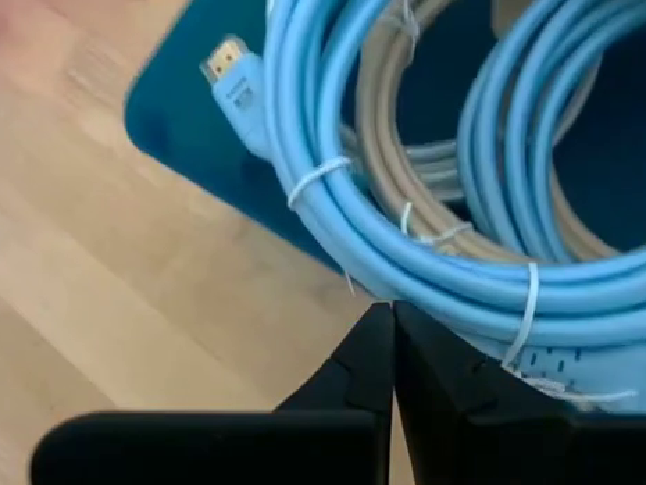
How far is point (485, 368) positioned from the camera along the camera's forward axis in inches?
2.72

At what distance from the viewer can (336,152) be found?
0.405ft

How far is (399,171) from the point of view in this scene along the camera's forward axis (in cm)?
13.2

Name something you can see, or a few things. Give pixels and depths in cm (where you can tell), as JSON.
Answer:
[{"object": "gold plug", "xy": [227, 59]}, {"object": "light-blue coil", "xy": [454, 288], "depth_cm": 11.2}]

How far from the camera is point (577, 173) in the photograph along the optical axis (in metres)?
0.18

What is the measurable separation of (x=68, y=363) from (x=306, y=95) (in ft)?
0.60

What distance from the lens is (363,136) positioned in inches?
5.36

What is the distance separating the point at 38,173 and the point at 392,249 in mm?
225

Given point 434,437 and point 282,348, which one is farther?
point 282,348

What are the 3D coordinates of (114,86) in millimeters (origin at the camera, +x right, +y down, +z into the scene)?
(-114, -85, 252)

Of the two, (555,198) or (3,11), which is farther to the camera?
(3,11)

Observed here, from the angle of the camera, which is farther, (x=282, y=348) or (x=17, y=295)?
(x=17, y=295)

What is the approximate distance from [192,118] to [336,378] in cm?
14.3

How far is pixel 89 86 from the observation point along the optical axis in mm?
256

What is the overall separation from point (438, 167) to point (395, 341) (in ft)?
0.29

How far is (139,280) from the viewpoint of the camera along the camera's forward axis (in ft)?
0.74

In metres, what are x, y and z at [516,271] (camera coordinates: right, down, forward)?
(0.049, 0.007, 0.111)

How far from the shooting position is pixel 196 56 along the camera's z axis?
0.17m
